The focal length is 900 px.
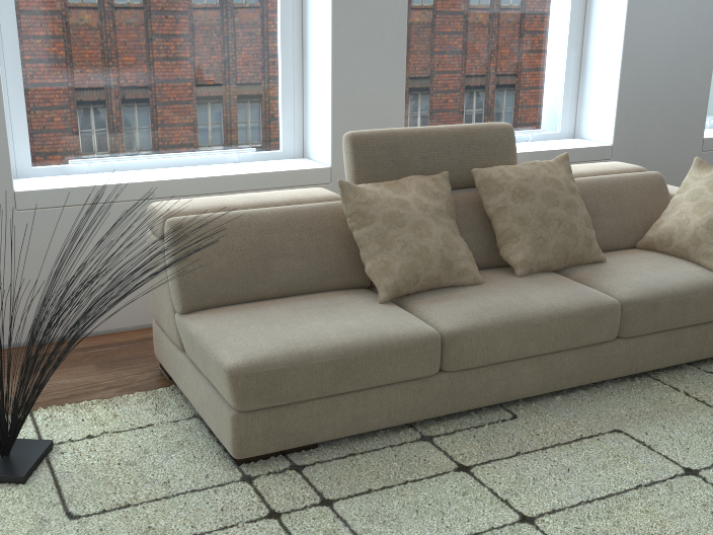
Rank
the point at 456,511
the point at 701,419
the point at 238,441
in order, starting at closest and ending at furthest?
the point at 456,511, the point at 238,441, the point at 701,419

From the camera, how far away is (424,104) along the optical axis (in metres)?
4.87

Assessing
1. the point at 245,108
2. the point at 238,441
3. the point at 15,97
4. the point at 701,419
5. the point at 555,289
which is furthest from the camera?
the point at 245,108

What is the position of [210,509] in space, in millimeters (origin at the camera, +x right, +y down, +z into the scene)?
(-429, 708, 2596)

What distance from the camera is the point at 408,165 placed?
364 centimetres

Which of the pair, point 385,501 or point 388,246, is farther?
point 388,246

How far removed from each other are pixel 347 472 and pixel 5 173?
6.38 ft

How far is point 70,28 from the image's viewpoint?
3964 mm

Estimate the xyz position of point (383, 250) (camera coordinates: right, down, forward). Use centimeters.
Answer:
(10, -6, 333)

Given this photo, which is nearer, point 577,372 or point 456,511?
point 456,511

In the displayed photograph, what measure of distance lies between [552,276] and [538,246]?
13cm

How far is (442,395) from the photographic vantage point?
10.2 feet

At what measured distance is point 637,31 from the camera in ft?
16.3

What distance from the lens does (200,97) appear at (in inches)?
169

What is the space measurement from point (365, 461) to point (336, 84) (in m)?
2.01

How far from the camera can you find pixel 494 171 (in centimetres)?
369

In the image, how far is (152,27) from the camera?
162 inches

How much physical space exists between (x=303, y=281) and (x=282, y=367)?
0.61m

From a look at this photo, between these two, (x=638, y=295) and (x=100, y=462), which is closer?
(x=100, y=462)

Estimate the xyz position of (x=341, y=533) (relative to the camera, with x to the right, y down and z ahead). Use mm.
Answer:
(-41, 745, 2486)

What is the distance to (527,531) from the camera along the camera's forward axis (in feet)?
8.23

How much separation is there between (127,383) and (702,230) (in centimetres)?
244

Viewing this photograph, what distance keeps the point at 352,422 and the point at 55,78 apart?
2139 millimetres
